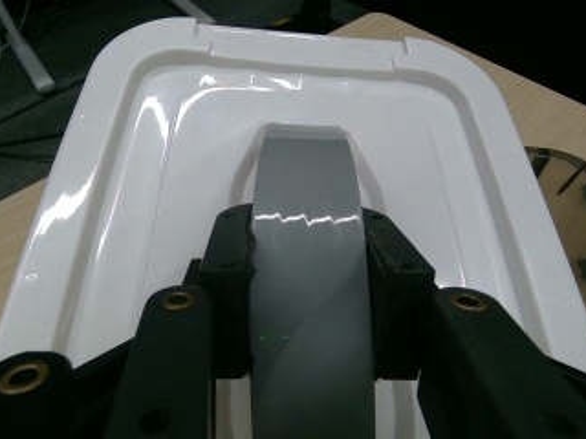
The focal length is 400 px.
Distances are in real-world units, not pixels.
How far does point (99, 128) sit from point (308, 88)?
90 mm

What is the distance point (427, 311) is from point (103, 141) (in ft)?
0.381

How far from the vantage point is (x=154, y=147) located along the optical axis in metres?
0.152

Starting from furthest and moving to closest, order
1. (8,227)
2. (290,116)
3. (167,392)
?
(8,227), (290,116), (167,392)

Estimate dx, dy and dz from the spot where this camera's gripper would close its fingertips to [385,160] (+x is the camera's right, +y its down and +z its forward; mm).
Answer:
(35, -32, 52)

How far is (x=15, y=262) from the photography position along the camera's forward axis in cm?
34.9

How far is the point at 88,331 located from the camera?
0.313ft

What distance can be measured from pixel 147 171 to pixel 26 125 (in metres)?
1.595

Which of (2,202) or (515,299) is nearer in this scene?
(515,299)

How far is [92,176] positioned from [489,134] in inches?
6.04

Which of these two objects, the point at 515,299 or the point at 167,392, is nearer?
the point at 167,392

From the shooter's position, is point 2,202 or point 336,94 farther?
point 2,202

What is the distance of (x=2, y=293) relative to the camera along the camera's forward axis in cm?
33.0

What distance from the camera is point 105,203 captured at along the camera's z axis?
12.7 centimetres

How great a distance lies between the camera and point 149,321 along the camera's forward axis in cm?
6.4

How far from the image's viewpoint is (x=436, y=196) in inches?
6.09

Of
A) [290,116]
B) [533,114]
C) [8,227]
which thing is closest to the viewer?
[290,116]

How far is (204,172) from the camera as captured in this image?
5.78 inches

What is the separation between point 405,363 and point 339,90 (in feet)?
0.434

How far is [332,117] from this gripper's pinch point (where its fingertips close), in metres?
0.080

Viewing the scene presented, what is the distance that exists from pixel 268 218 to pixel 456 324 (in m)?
0.045

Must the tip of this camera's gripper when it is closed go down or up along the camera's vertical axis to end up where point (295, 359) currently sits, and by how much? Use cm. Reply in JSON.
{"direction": "down", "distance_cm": 2.1}

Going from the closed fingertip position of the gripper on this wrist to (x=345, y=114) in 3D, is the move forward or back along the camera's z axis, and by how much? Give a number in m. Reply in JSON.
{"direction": "forward", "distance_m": 0.061}

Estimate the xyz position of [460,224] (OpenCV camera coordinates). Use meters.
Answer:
(0.059, 0.002, 0.144)

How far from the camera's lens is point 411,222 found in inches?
5.68

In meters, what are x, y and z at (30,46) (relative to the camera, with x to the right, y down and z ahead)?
(-1.188, -0.783, 1.709)

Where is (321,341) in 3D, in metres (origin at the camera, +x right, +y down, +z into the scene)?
(0.006, 0.025, 0.082)
